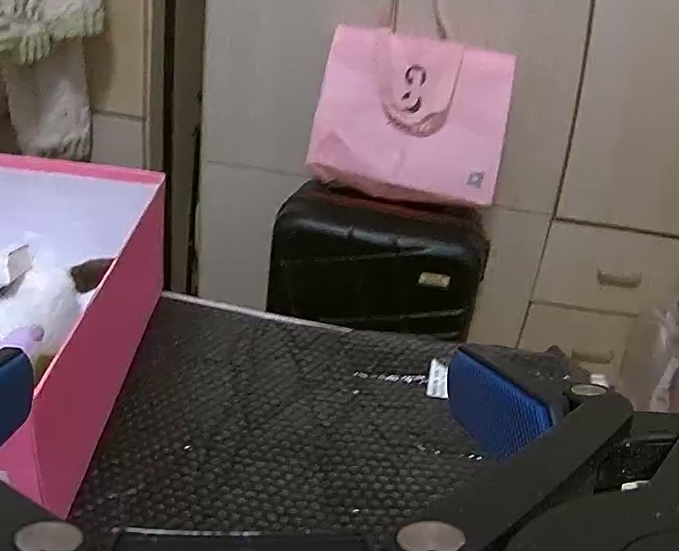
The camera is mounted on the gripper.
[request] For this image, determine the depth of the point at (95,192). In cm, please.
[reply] 49.8cm
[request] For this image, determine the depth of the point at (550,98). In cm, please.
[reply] 108.5cm
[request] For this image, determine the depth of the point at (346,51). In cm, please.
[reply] 103.1cm
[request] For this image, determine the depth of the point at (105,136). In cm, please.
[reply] 136.1cm
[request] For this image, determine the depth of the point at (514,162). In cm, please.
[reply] 115.3cm
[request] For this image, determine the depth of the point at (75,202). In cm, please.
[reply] 50.3cm
